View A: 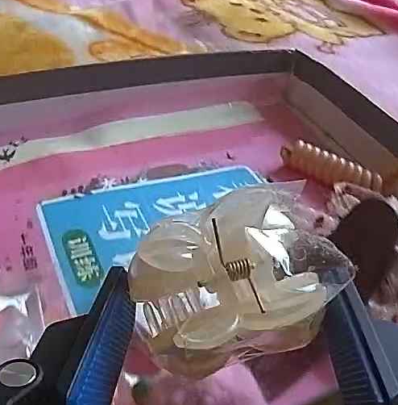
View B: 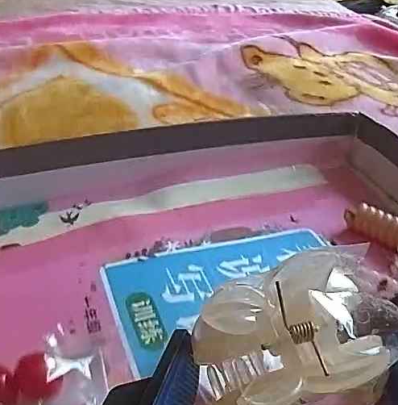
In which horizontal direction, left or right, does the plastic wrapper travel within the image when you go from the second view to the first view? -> left
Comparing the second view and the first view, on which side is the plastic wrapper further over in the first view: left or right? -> left
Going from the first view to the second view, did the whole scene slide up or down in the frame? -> down
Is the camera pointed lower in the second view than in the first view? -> no
